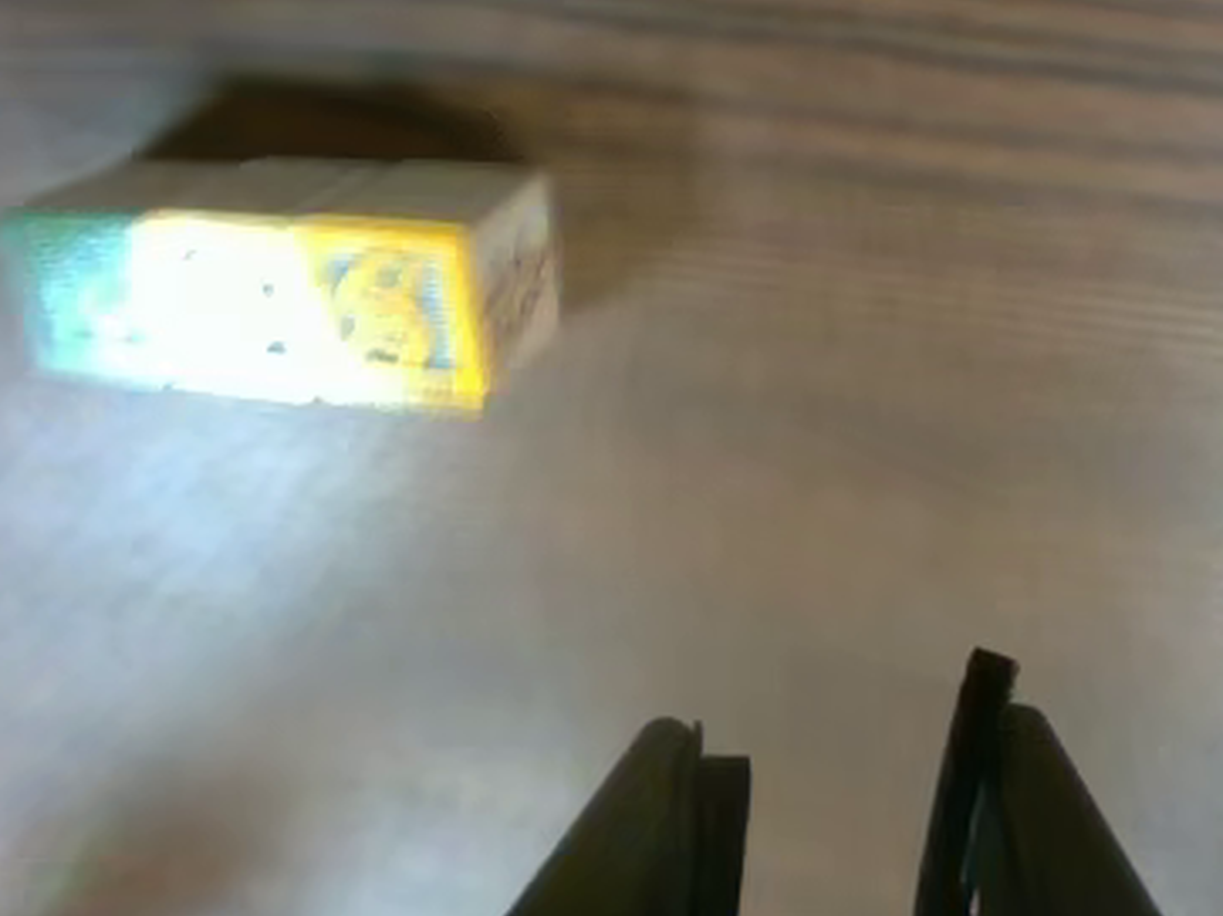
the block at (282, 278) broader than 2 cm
Yes.
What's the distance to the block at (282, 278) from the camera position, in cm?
18.4 cm.
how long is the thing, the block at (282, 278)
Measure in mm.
100 mm.
